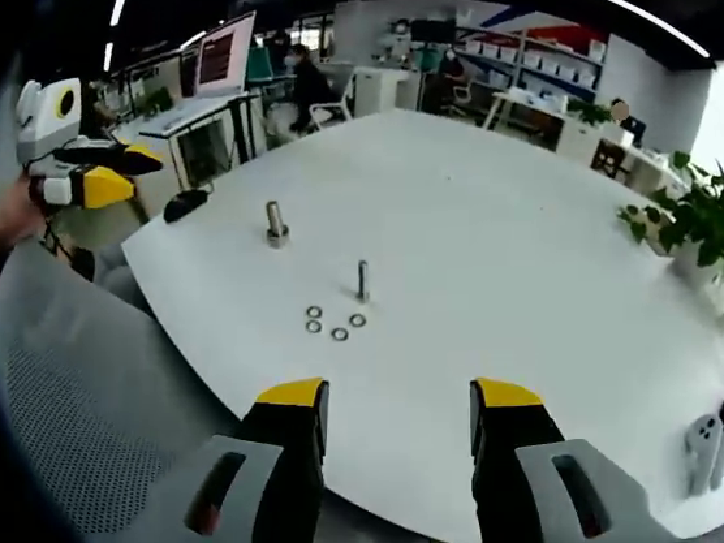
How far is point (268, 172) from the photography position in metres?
0.588

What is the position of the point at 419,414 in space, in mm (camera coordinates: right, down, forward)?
(51, 134, 228)

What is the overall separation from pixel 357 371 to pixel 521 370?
17.7 centimetres

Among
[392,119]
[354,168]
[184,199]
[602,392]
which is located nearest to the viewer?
[602,392]

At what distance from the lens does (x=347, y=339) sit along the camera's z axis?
29.0 cm

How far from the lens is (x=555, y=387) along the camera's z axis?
229mm

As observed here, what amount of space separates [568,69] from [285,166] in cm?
519.4

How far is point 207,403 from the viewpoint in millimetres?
237

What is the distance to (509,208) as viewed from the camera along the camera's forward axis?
478mm

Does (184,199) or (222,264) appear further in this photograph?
(184,199)

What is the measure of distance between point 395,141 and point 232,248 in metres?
0.557

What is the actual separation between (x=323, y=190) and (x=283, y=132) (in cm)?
200.3

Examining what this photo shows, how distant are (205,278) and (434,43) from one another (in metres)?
4.444

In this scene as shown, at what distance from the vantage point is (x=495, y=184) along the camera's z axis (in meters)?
0.553

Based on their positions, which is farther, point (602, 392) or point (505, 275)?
point (505, 275)

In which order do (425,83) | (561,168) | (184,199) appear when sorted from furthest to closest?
(425,83), (561,168), (184,199)

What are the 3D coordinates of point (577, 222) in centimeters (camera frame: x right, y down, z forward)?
(46.4, -10.5, 45.7)

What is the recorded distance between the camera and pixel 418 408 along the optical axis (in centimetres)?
23.3

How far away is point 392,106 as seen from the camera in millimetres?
3243

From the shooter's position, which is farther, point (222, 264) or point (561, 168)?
point (561, 168)

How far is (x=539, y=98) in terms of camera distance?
2.105 meters

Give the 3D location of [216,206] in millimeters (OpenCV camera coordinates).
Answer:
(-296, -127, 492)

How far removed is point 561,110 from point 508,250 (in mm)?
3017
